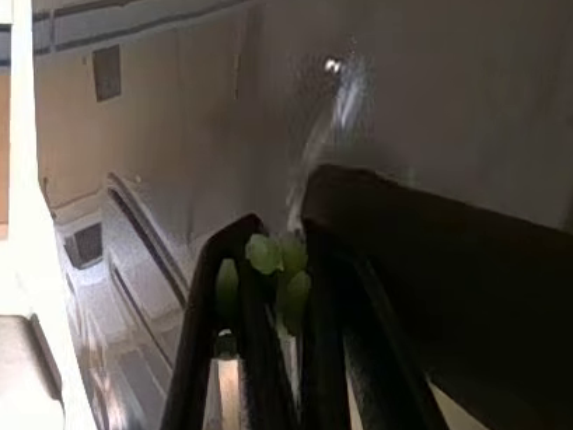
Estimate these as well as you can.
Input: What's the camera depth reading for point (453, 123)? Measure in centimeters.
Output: Approximately 14.1 cm.
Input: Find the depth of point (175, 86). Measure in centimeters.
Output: It's roughly 22.6 cm from the lens.
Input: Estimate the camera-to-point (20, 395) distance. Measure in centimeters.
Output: The depth is 104.7 cm.
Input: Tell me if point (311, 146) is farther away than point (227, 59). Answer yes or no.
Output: no
